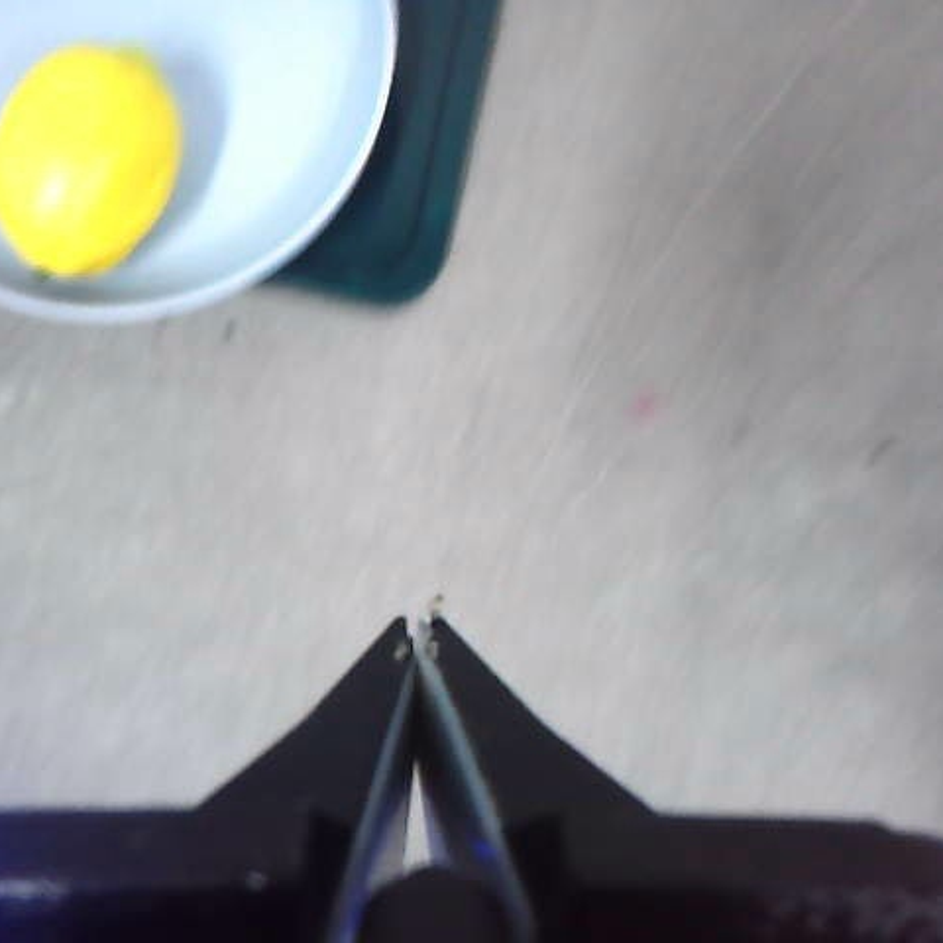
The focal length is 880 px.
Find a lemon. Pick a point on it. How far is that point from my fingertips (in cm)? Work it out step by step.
Where the fingertips would meet: at (425, 681), depth: about 12.3 cm
Lemon: at (81, 160), depth: about 27.7 cm
Ahead = object depth - fingertip depth = 27.7 - 12.3 = 15.4 cm
Right of the fingertips: about -10.6 cm
Down from the fingertips: about -12.6 cm
Total distance = sqrt(ahead^2 + right^2 + down^2) = sqrt(15.4^2 + (-10.6)^2 + (-12.6)^2) = 22.5 cm
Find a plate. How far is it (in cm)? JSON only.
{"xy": [276, 118], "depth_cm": 32.6}
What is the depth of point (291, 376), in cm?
33.2
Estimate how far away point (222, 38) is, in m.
0.33
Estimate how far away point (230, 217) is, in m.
0.33
